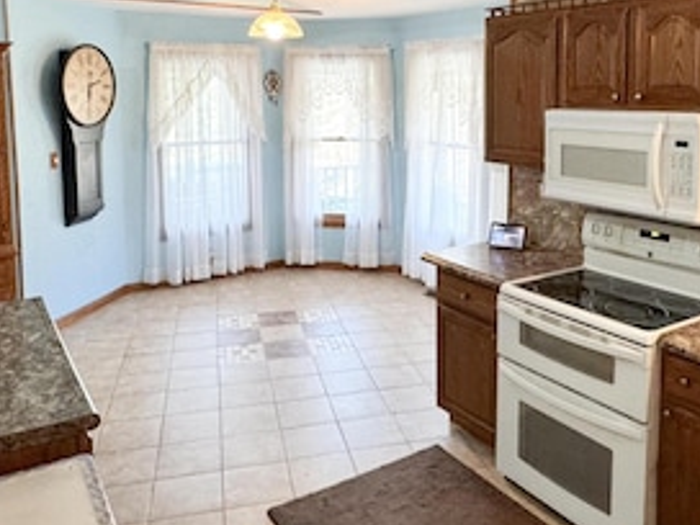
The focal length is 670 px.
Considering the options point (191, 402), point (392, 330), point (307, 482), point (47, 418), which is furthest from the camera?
point (392, 330)

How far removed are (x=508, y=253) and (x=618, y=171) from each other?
909mm

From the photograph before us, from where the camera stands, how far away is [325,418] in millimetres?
3770

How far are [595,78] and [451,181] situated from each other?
102 inches

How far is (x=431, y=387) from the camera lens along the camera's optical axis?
4.06 metres

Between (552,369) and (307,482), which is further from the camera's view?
(307,482)

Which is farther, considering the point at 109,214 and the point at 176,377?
the point at 109,214

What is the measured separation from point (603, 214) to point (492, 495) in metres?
1.31

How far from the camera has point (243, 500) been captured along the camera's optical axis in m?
3.11

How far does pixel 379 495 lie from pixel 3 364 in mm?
1635

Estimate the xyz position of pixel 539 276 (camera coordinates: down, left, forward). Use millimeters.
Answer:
(37, -836, 2953)

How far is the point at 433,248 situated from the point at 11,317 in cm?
366

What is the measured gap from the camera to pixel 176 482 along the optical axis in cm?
325

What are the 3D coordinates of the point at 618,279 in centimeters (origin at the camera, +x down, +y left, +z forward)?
(5, -119, 295)

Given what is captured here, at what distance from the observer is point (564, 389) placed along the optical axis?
2631 millimetres

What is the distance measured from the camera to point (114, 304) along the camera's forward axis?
550 centimetres

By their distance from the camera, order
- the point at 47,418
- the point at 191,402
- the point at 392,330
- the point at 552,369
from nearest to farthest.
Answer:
the point at 47,418
the point at 552,369
the point at 191,402
the point at 392,330

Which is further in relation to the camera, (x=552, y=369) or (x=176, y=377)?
(x=176, y=377)

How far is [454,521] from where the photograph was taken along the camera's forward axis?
2.90 meters

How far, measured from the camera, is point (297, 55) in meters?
5.72

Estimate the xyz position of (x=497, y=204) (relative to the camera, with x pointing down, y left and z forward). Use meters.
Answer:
(-0.46, -1.09, 4.85)

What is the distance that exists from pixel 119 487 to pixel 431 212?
318cm

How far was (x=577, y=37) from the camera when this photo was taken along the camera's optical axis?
2.71 metres
